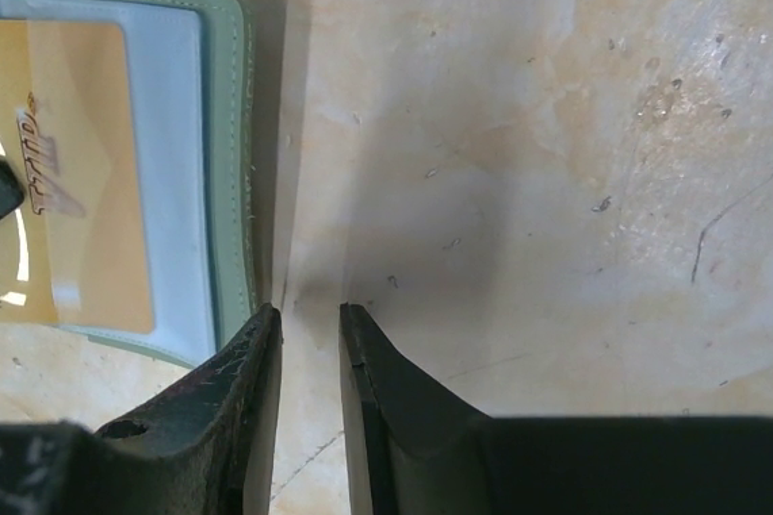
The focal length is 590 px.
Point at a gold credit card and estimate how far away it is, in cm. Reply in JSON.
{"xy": [26, 79], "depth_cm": 14.6}
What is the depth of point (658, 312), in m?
0.13
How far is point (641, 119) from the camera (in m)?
0.12
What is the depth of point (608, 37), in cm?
11.2
